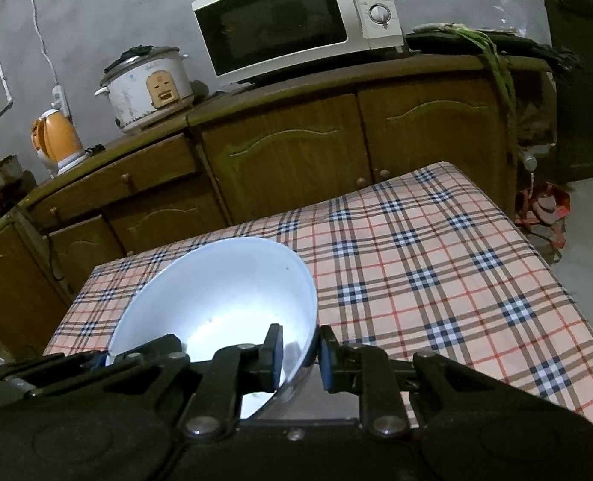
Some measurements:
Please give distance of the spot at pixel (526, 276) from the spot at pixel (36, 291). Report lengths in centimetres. approx. 149.9 cm
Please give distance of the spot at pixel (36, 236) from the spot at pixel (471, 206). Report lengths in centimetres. approx. 136.4 cm
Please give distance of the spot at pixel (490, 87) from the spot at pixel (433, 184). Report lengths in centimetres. approx. 26.6 cm
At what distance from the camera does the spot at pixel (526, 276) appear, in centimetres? approx. 34.0 cm
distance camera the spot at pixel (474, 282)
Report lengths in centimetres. approx. 36.5 cm
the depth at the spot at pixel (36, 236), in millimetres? approx. 924 mm
